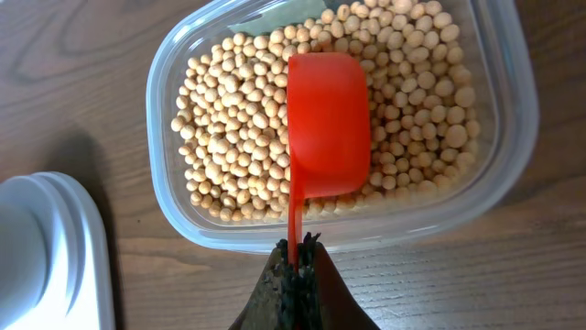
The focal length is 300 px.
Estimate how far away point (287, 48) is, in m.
0.143
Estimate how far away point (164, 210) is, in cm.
14.3
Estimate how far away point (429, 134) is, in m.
0.122
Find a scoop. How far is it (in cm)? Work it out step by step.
Location: (328, 117)
Opposite edges: (291, 160), (369, 160)
Apparent size = 369 - 291 = 78 px
Real size: about 2.9 cm
Depth = focal length * real size / apparent size = 300 * 2.9 / 78 = 11.2 cm
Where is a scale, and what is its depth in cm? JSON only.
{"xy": [68, 302], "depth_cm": 23.7}
